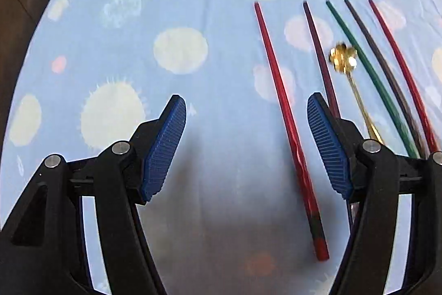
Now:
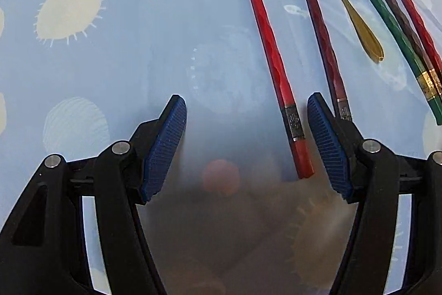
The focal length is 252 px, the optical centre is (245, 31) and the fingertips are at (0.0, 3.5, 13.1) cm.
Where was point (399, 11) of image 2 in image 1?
[411, 117]
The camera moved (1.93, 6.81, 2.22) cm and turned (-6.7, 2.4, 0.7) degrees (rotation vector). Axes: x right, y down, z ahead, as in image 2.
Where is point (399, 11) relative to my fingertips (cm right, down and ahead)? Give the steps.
Match in image 1: (411, 117)
Lens distortion: too large to triangulate
Depth by eye ≈ 17.0 cm
Right of the camera ≈ 12.1 cm
Down from the camera ≈ -1.6 cm
Offset = (right, down, depth) - fingertips = (12.1, -1.6, 17.0) - (0.0, 3.5, 13.1) = (12.1, -5.1, 3.9) cm
Between the fingers? no
